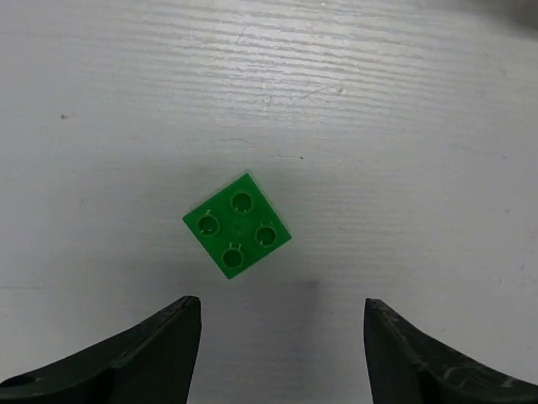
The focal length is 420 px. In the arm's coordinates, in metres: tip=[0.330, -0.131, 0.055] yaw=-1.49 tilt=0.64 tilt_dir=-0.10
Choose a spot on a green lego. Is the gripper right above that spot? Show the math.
Green lego: pixel (237, 227)
Spot straight below the gripper: (271, 272)
Gap right in the picture ≈ -0.015 m
Gap up in the picture ≈ 0.025 m
Picture right, in the arm's axes = (cos(yaw), sin(yaw)) = (cos(-1.49), sin(-1.49)) = (0.081, -0.997)
Picture up, in the arm's axes = (-sin(yaw), cos(yaw)) = (0.997, 0.081)
Move = gap right * picture right + gap up * picture up = -0.015 * (0.081, -0.997) + 0.025 * (0.997, 0.081) = (0.024, 0.017) m
New position = tip + move = (0.330, -0.131) + (0.024, 0.017) = (0.354, -0.114) m
Length of the move = sqrt(0.024^2 + 0.017^2) = 0.029 m
Lined up (within 0.02 m)? 0.029 >= 0.02, so no
